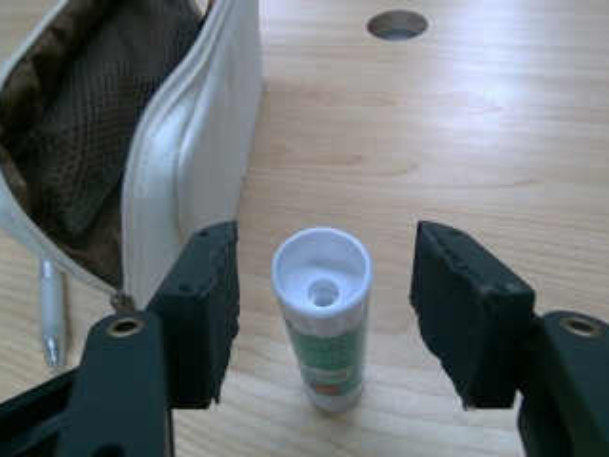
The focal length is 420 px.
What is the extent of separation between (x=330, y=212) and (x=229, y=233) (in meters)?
0.143

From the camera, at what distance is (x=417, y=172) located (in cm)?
24.7

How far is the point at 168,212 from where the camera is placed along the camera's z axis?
0.143m

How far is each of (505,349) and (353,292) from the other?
3.1 cm

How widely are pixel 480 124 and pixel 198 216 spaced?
196 millimetres

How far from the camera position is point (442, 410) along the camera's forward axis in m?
0.170

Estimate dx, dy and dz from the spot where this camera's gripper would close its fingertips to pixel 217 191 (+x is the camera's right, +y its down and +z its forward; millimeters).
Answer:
(-44, -23, 73)

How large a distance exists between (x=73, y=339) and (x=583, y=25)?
0.408m

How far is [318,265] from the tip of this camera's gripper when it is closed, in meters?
0.020

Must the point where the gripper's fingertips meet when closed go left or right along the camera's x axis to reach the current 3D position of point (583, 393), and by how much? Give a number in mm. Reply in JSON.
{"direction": "right", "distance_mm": 31}

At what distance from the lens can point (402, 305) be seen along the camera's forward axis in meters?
0.198

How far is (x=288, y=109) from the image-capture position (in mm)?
295

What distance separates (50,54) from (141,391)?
0.546 feet

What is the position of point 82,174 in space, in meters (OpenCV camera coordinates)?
(-0.093, -0.023, 0.169)

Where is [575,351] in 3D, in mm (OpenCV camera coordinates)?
(41, 18, 63)

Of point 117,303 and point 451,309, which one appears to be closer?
point 451,309

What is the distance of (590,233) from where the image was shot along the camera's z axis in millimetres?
212

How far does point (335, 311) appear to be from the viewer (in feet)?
0.275

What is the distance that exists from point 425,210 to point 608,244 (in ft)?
0.289

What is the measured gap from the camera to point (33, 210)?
0.152 meters

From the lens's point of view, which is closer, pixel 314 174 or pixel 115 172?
pixel 115 172

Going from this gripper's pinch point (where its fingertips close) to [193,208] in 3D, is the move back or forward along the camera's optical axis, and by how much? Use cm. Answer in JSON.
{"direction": "forward", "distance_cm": 3.9}

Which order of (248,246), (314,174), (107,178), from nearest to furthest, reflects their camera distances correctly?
(107,178) → (248,246) → (314,174)

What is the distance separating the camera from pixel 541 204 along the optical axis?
22.5 cm

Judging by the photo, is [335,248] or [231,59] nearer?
[335,248]

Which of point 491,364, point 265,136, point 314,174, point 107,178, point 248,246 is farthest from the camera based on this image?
point 265,136

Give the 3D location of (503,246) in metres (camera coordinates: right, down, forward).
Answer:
(0.101, 0.009, 0.212)
